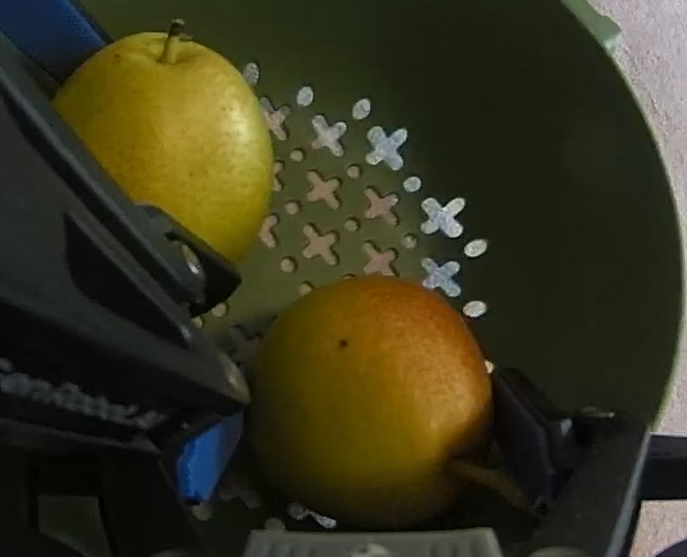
[request] which is nearer, the orange-red pear at (368,396) or the spot at (597,261)
Reply in plain English. (Use not visible if it's out of view.)
[reply] Of the orange-red pear at (368,396) and the spot at (597,261), the shallower in depth is the orange-red pear at (368,396).
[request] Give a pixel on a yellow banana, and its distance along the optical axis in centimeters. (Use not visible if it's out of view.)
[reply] not visible
